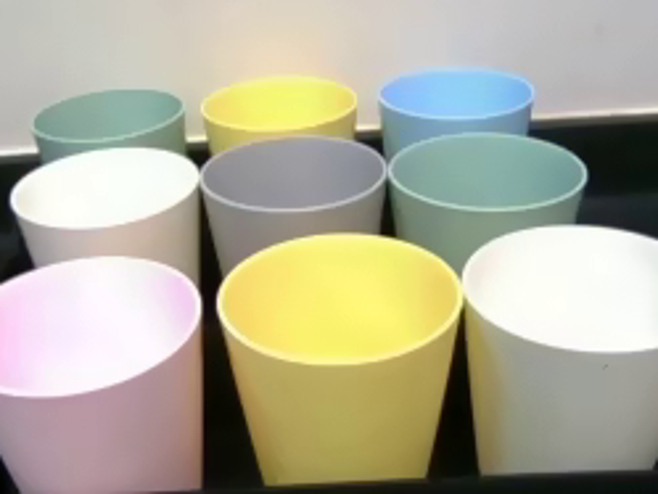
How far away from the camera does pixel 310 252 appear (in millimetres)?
322

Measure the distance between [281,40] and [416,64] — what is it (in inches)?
3.17

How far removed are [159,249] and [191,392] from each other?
0.317 ft

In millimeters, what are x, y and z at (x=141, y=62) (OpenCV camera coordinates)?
(-113, -109, 521)

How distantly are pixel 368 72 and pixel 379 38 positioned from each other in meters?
0.025

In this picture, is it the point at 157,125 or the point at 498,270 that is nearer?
the point at 498,270

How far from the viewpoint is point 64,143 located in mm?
442

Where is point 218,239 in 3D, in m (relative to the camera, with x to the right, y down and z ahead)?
(-0.049, -0.003, 0.379)

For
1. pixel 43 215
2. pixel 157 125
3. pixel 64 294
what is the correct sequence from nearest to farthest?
pixel 64 294
pixel 43 215
pixel 157 125

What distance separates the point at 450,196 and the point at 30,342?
0.694 ft

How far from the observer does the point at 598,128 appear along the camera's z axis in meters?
0.526

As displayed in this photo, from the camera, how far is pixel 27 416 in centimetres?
24.2

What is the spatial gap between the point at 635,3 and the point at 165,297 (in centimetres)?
34.3

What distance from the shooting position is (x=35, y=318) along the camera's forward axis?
300 millimetres

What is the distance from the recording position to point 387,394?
0.263m

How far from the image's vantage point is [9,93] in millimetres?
526

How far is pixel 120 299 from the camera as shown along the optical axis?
30.9 cm

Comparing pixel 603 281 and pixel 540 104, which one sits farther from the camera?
pixel 540 104

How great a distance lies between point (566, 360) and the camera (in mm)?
262

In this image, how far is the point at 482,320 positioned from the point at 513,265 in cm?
5.5

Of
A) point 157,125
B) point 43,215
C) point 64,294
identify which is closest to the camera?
point 64,294

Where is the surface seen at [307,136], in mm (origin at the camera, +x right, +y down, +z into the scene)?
(-11, -52, 418)

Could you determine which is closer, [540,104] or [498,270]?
[498,270]
